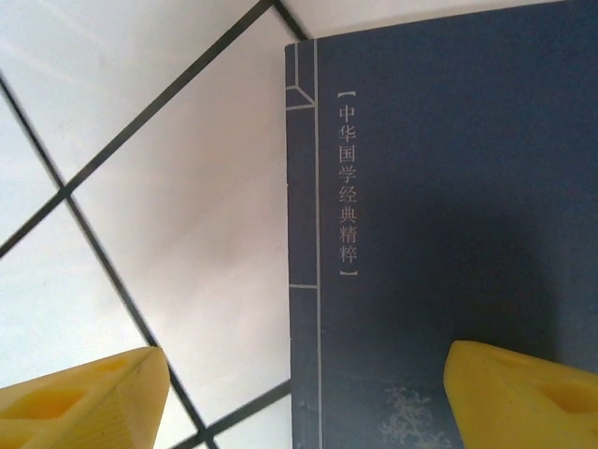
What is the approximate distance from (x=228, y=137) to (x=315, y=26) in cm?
4.2

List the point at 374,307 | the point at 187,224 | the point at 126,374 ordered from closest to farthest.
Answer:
1. the point at 126,374
2. the point at 374,307
3. the point at 187,224

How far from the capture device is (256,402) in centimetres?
11.7

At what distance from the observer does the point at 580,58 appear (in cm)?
8.1

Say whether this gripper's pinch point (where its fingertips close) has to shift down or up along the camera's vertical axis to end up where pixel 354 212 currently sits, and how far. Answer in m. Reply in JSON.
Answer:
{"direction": "up", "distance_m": 0.038}

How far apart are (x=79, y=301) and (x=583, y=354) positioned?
6.09 inches

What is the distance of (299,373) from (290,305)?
0.066 ft

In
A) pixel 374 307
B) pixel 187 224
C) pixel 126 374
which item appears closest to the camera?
pixel 126 374

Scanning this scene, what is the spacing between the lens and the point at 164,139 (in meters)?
0.123

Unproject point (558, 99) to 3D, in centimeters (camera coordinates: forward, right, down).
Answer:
(8.2, 5.8, -2.9)

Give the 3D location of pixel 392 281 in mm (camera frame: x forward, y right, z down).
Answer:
(95, 24, 13)

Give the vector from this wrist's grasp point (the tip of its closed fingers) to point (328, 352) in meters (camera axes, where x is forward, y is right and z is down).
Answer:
(0.009, 0.006, 0.000)

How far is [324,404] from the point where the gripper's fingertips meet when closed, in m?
0.019

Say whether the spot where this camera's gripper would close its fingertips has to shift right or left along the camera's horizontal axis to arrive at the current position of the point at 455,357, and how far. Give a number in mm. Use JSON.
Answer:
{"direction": "right", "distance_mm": 36}

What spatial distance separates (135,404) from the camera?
0.077 m

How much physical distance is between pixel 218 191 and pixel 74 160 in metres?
0.060

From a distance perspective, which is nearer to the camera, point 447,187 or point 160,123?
point 447,187

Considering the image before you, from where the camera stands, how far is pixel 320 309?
3.99 inches

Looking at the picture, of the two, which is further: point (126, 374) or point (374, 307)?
point (374, 307)

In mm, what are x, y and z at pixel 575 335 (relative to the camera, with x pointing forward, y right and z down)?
(83, 63, 24)

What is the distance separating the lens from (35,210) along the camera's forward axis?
0.458 ft

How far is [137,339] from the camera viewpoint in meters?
0.129

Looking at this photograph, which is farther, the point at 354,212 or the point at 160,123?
the point at 160,123

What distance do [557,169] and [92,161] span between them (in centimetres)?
14.1

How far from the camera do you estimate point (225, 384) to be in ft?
0.394

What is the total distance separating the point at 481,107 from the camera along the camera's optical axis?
87 millimetres
